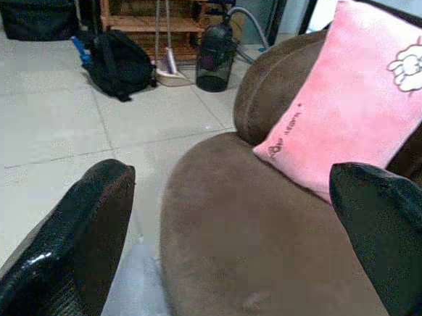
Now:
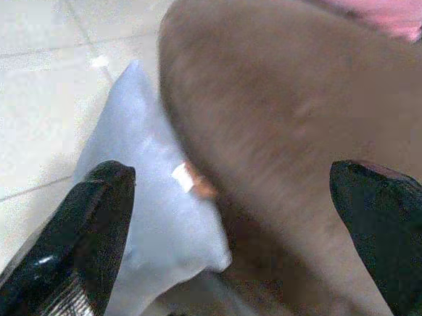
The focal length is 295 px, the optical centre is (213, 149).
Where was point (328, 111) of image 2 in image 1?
[268, 303]
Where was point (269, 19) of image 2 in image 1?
[241, 203]
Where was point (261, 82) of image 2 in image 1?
[225, 271]
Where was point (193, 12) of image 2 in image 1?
[187, 189]
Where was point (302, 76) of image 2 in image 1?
[255, 267]
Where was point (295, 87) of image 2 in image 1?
[248, 278]
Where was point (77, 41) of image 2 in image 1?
[101, 146]
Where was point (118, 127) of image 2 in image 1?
[123, 301]
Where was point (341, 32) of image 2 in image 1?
[294, 216]
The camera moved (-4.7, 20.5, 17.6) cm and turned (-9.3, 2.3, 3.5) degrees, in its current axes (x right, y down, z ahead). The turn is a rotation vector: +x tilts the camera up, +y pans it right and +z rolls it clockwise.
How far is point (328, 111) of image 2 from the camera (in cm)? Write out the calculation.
In image 1: (268, 303)
Lens distortion: small
Without the rotation = (268, 303) rotated by (9.3, -2.3, -3.5) degrees = (260, 243)
Parallax in y = 243 - 111 = 132 px
Pixels from centre = 243 - 149 = 94 px
Depth = (focal length * move down - pixels from centre * move ahead) / parallax = (295 * 20.5 - 94 * 17.6) / 132 = (6047.5 - 1654.4) / 132 = 4393.1 / 132 = 33.3 cm
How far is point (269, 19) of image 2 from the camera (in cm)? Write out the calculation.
In image 1: (241, 203)
Lens distortion: small
Without the rotation = (241, 203) rotated by (9.3, -2.3, -3.5) degrees = (230, 153)
Parallax in y = 153 - 19 = 134 px
Pixels from centre = 153 - 149 = 4 px
Depth = (focal length * move down - pixels from centre * move ahead) / parallax = (295 * 20.5 - 4 * 17.6) / 134 = (6047.5 - 70.4) / 134 = 5977.1 / 134 = 44.6 cm
